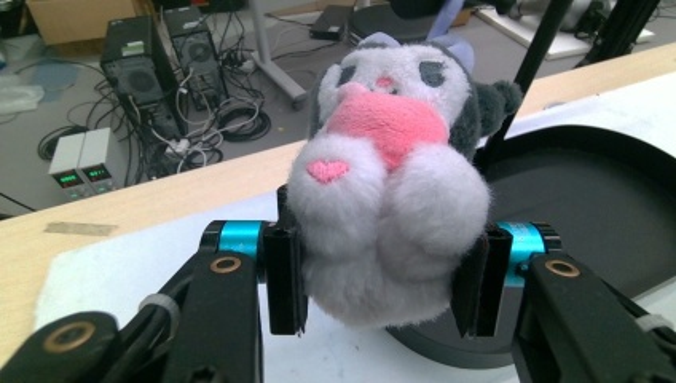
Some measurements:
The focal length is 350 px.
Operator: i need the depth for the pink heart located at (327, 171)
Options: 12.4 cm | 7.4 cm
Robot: 7.4 cm
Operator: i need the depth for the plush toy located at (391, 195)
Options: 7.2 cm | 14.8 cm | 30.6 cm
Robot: 7.2 cm
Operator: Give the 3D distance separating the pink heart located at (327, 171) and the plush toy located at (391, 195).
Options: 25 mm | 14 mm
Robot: 14 mm
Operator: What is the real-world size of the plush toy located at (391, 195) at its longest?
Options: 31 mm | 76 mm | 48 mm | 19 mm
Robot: 76 mm
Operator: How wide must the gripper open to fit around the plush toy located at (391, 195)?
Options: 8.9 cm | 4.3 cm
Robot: 4.3 cm
